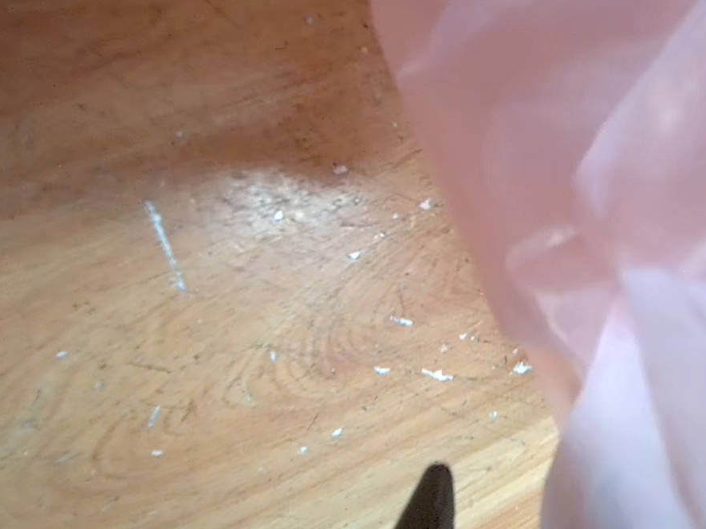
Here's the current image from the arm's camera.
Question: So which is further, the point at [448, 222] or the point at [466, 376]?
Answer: The point at [466, 376]

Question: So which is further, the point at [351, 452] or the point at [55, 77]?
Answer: The point at [351, 452]

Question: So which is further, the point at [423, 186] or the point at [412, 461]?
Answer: The point at [412, 461]

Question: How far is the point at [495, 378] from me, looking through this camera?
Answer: 0.180 meters

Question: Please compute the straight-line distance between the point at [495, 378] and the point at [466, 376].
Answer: 0.012 meters

